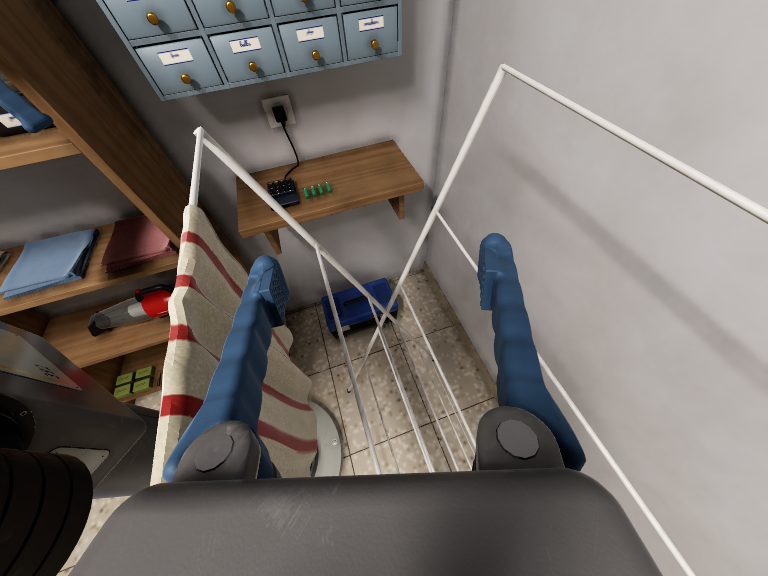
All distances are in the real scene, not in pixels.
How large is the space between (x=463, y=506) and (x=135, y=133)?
104.1cm

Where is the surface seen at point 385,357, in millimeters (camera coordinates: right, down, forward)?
(8, 384, 1484)

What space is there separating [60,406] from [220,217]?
930 millimetres

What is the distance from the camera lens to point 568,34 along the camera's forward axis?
1.696ft

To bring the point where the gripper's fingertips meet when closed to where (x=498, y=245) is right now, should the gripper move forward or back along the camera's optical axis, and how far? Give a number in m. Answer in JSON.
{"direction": "back", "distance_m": 0.026}

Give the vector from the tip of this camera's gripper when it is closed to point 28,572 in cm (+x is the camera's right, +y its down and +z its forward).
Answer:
(-23.4, 20.4, 0.3)

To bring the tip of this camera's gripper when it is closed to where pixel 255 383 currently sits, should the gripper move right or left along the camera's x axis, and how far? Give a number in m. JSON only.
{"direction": "left", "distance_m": 0.047}

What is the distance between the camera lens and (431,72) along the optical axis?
35.83 inches

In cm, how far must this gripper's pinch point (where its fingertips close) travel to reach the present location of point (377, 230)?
125.8

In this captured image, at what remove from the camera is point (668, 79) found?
403 mm

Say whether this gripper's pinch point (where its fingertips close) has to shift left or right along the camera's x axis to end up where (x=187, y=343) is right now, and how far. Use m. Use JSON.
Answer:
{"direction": "left", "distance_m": 0.119}

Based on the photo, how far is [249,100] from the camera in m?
0.808

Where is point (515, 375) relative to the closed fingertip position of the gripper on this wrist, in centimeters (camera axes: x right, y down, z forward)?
(4.4, 4.1, -9.3)

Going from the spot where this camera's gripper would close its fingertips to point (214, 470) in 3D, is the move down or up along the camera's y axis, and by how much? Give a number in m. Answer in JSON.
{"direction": "down", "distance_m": 0.059}

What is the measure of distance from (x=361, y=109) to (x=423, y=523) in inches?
43.42

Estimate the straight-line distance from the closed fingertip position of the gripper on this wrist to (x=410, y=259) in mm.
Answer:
512

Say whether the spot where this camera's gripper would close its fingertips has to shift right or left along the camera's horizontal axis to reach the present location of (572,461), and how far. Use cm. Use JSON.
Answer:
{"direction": "right", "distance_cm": 4.8}

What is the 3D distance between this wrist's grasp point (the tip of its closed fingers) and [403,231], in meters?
1.332

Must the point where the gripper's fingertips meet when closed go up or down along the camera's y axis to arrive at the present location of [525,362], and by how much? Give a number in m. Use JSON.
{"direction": "down", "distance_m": 0.038}

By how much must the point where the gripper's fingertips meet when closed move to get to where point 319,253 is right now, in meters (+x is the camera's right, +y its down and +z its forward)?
(-0.121, -0.052, 0.341)
